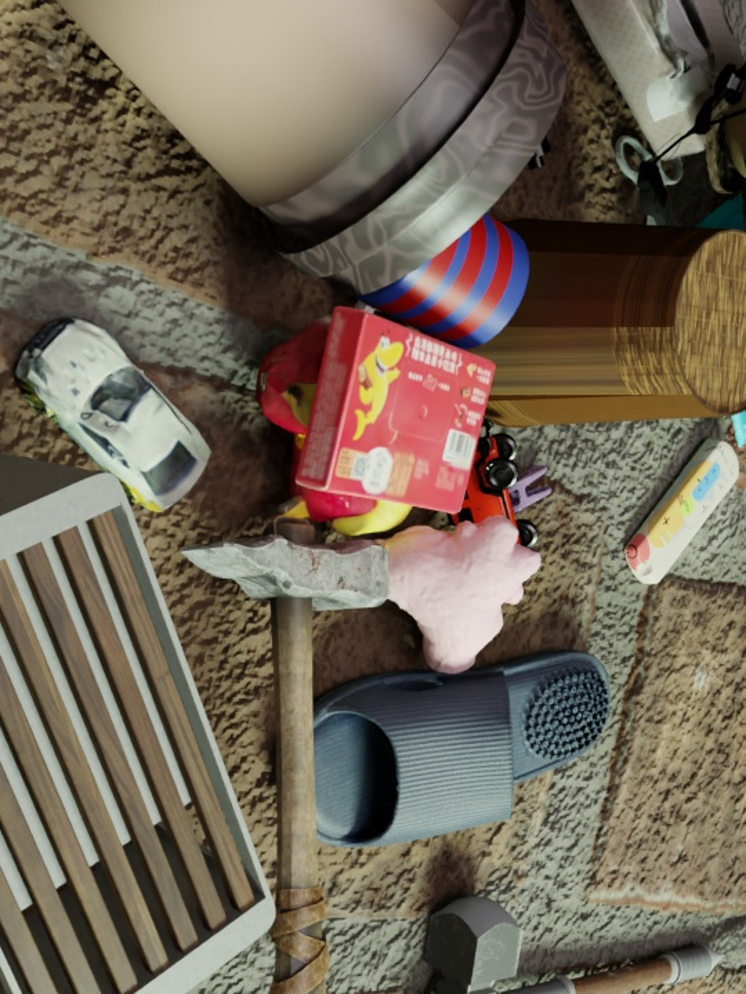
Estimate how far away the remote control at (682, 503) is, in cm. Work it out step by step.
Opposite edges: (731, 446), (634, 575)
Physical size across the view ≈ 11.8 cm
Size in the image = √((731 − 634)² + (575 − 446)²) = 161 px
Focal length ≈ 1270 px
Depth = focal length × physical size / size in the image = 1270 × 11.8 / 161 = 93.1 cm
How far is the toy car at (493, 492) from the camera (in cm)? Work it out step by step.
Opposite edges: (490, 421), (456, 526)
Physical size across the view ≈ 6.7 cm
Size in the image = √((490 − 456)² + (526 − 421)²) = 110 px
Depth = focal length × physical size / size in the image = 1270 × 6.7 / 110 = 77.4 cm
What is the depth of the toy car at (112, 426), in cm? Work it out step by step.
Opposite edges: (37, 333), (192, 488)
Physical size across the view ≈ 10.6 cm
Size in the image = √((192 − 37)² + (488 − 333)²) = 219 px
Depth = focal length × physical size / size in the image = 1270 × 10.6 / 219 = 61.5 cm
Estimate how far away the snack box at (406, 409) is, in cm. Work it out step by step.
Opposite edges: (414, 329), (376, 500)
Physical size across the view ≈ 9.1 cm
Size in the image = √((414 − 376)² + (500 − 329)²) = 175 px
Depth = focal length × physical size / size in the image = 1270 × 9.1 / 175 = 66.0 cm
